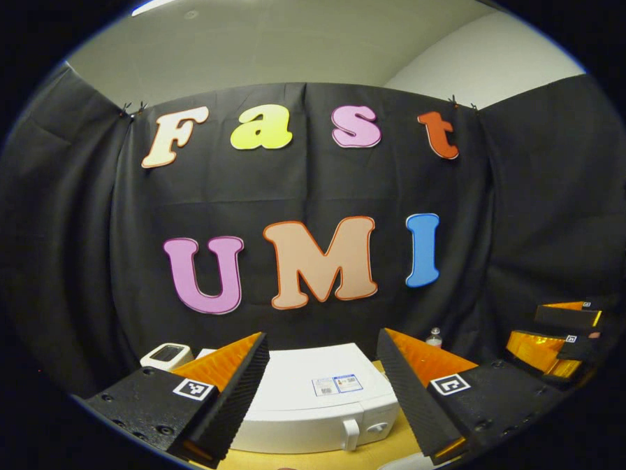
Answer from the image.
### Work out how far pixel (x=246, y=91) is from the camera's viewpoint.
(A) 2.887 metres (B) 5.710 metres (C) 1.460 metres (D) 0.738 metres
(D) 0.738 metres

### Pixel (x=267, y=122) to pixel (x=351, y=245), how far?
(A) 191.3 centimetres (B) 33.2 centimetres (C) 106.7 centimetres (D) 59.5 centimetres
(D) 59.5 centimetres

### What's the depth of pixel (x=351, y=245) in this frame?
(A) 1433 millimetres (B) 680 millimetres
(B) 680 millimetres

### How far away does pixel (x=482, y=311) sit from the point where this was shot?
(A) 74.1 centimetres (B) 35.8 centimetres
(A) 74.1 centimetres

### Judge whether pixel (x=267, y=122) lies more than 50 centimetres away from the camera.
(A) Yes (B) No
(A) Yes

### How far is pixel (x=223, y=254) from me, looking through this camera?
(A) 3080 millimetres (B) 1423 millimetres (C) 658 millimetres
(C) 658 millimetres

